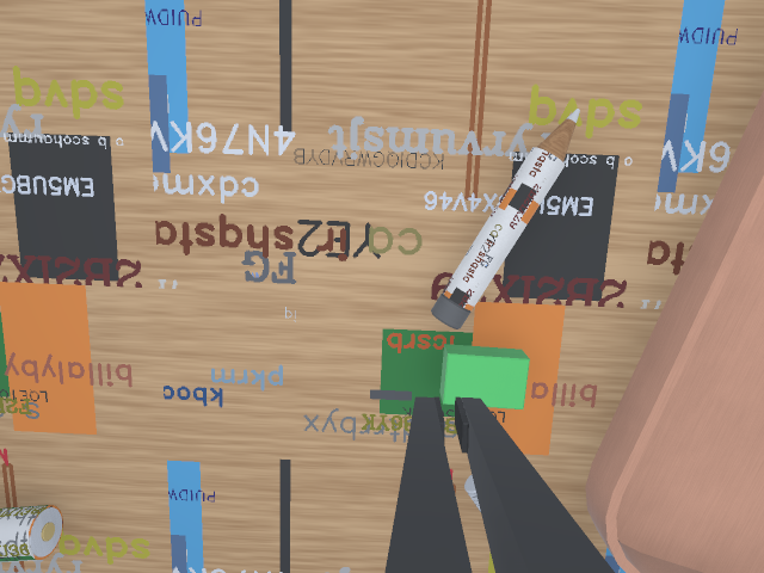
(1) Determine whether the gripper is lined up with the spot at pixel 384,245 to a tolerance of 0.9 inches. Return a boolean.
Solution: False
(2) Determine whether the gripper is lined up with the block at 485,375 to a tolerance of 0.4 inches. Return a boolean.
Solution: False
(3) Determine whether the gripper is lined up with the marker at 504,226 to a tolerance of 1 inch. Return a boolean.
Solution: False
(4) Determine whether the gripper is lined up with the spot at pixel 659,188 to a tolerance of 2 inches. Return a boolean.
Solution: False
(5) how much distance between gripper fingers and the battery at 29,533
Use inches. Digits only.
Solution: 9.1
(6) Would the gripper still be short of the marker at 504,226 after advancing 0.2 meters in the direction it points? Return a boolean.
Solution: False
